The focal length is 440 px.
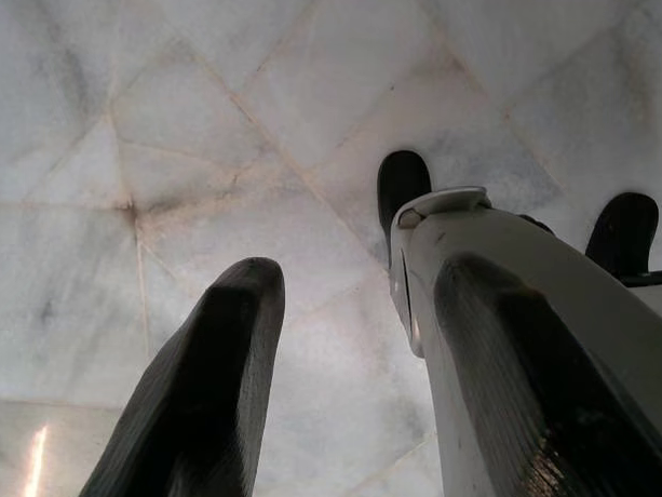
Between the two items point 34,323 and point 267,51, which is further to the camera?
point 34,323

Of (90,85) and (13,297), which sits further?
(13,297)

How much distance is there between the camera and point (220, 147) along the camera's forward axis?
62.3cm

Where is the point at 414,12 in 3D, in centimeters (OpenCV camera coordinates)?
(11.2, -31.9, 58.6)

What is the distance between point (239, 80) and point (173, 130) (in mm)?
118

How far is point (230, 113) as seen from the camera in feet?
2.012

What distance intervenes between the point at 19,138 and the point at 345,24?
510mm

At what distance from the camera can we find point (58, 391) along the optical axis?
2.396 feet

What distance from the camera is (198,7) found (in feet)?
1.969

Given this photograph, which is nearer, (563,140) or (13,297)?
(563,140)

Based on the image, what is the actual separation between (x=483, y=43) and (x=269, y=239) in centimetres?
40.0

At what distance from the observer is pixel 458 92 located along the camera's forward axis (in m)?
0.603

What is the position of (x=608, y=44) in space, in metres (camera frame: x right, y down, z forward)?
(0.370, -0.272, 0.580)

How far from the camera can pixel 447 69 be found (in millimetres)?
598

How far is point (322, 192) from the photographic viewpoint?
2.054ft

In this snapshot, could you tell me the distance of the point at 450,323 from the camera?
98 mm

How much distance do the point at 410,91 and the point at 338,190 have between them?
17.1 cm

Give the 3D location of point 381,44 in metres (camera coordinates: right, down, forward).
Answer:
(0.070, -0.280, 0.599)

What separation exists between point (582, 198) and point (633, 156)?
0.085 metres

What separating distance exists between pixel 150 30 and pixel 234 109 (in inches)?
6.39

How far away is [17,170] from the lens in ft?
2.172
